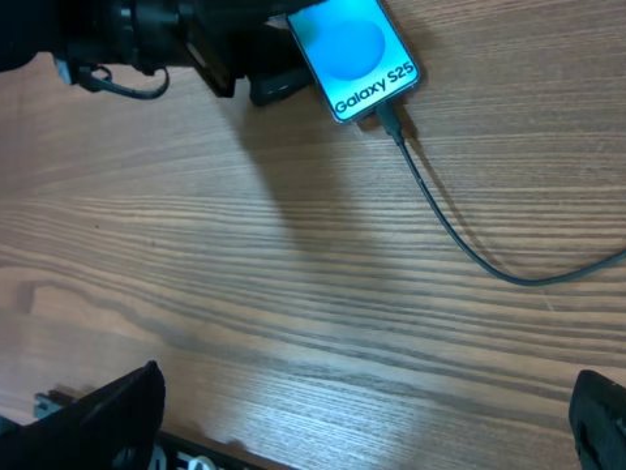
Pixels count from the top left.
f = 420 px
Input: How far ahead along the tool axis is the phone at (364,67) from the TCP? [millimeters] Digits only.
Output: 259
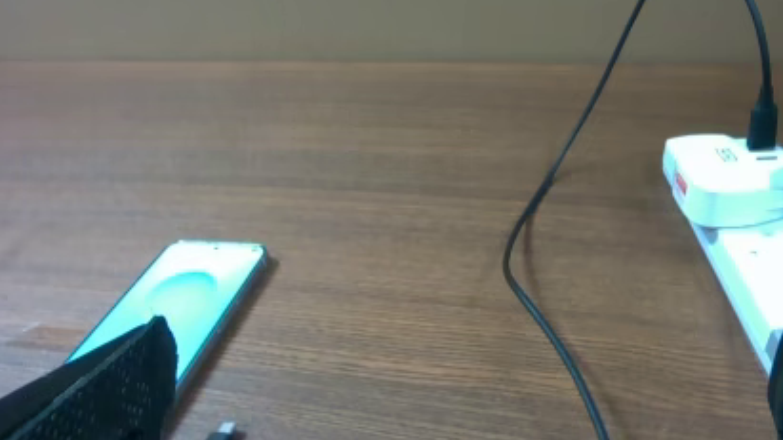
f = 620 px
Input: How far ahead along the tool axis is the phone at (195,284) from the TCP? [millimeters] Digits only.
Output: 212
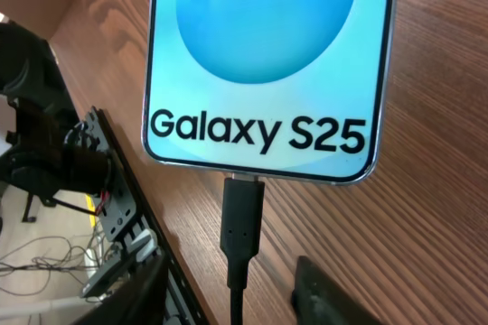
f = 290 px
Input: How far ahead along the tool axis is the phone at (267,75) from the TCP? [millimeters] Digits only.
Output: 11
